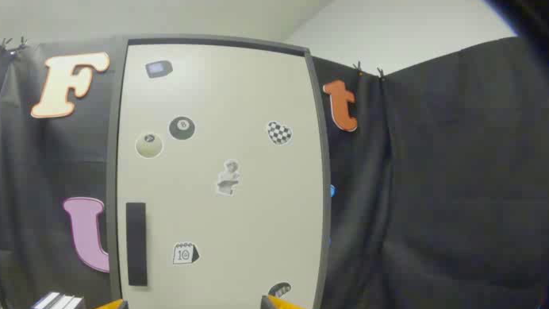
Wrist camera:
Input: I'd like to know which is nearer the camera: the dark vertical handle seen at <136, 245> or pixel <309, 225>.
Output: dark vertical handle seen at <136, 245>
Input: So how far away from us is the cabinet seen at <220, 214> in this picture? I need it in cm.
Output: 37.1
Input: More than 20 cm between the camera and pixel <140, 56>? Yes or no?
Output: yes
